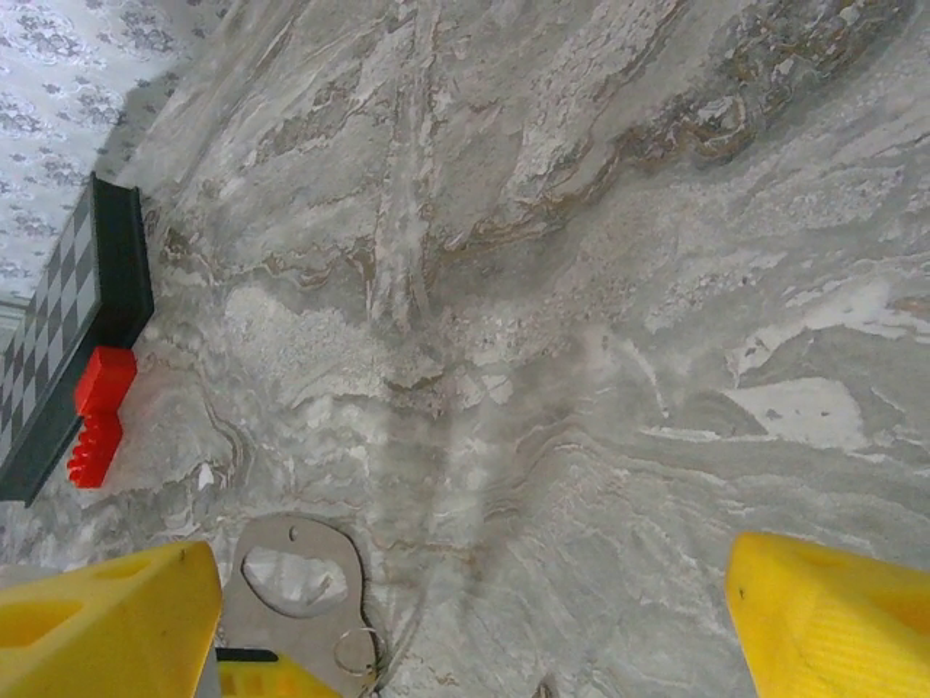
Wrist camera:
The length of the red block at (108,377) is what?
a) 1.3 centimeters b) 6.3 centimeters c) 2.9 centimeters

b) 6.3 centimeters

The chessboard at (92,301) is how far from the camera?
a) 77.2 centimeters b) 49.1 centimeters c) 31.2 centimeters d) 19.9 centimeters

b) 49.1 centimeters

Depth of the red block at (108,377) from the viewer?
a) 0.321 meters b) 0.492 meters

b) 0.492 meters

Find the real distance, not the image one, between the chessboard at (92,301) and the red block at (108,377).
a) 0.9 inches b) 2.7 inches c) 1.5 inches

b) 2.7 inches

